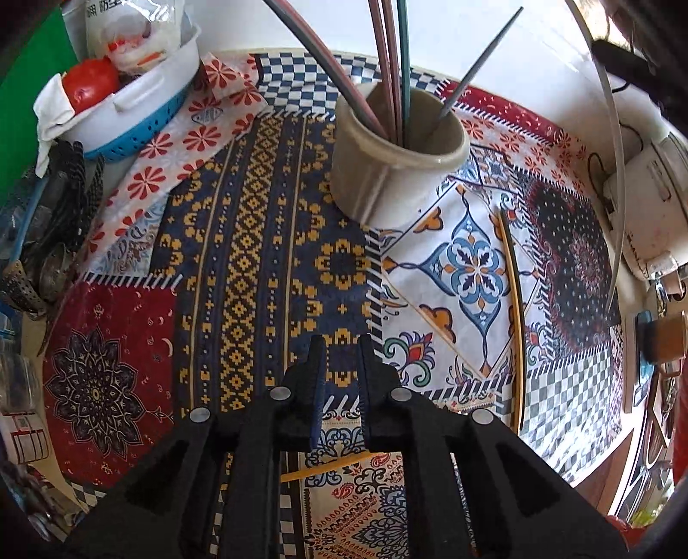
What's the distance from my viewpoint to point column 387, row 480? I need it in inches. Approximately 6.2 inches
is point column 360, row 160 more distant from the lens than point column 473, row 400 No
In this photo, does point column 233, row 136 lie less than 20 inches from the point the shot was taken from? Yes
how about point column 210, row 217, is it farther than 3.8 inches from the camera Yes
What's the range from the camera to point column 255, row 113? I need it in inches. Approximately 9.1 inches
